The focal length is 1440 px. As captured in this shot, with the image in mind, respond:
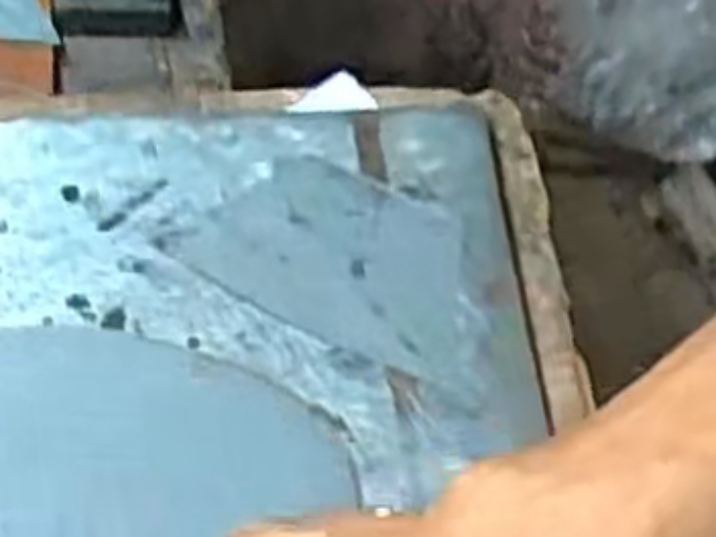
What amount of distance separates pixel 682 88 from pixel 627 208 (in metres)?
0.187

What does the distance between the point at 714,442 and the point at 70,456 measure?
0.216m

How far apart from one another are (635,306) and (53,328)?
59.95 inches

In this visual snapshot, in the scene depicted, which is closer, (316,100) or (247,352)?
(247,352)

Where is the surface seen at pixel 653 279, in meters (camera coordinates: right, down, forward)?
(0.386, 0.016, 1.934)

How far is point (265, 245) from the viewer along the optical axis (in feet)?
1.737

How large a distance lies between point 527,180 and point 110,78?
0.624 ft

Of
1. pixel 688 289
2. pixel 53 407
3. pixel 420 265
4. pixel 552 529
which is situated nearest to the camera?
pixel 552 529

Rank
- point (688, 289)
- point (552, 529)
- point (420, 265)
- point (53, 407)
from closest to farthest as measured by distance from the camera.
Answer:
point (552, 529) → point (53, 407) → point (420, 265) → point (688, 289)

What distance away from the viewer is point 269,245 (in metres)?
0.530

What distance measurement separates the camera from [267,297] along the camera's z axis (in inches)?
20.29

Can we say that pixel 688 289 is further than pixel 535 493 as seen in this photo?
Yes

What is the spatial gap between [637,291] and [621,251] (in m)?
0.064

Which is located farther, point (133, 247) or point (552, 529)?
point (133, 247)

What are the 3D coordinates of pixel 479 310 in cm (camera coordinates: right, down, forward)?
(4.3, 1.5, 51.9)

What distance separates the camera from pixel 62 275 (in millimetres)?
514

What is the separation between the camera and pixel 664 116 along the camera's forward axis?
1.784 m

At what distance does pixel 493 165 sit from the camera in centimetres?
57.2

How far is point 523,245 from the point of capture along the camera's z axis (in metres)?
0.548

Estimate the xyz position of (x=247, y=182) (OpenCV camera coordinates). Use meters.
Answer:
(-0.042, -0.033, 0.550)

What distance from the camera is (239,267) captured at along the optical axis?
52.0cm

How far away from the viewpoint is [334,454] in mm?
481

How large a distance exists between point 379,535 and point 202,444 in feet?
0.417
